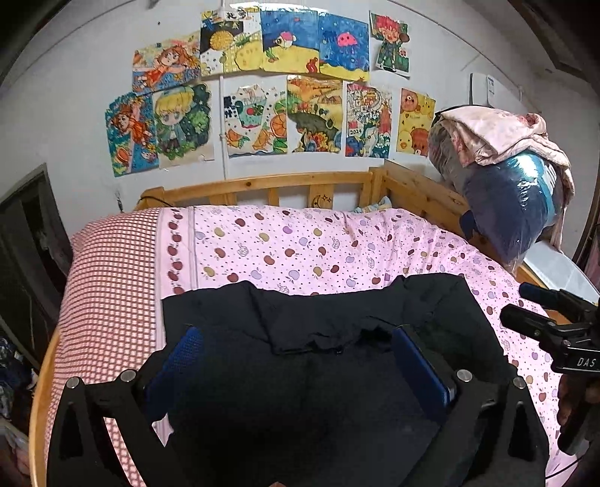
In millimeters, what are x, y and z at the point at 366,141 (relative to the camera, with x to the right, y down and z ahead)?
(339, -588, 985)

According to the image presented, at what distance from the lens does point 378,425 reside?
0.574ft

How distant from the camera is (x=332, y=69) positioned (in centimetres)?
74.7

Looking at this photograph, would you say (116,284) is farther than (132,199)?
No

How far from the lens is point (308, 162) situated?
39.10 inches

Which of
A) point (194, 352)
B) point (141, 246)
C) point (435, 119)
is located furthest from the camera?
point (435, 119)

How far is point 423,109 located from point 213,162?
112.6 centimetres

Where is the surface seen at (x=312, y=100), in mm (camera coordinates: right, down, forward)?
(66, -694, 826)

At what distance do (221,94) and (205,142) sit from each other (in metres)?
0.219

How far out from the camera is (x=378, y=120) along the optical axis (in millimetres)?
931

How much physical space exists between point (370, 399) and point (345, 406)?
0.030 metres

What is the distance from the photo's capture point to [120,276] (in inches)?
11.46

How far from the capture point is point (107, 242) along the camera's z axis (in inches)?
12.09

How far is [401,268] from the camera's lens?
18.29 inches

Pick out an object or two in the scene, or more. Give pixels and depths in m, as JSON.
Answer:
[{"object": "red-checked sheet", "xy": [109, 281], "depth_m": 0.278}, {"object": "large black garment", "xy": [319, 318], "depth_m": 0.291}, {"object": "pink apple-print bed cover", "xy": [300, 244], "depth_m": 0.465}, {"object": "wooden bed rail", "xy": [261, 184], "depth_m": 0.945}]

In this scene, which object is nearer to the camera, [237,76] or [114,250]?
[114,250]

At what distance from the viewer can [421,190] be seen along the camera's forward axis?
2.649ft

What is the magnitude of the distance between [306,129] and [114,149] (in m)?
0.880
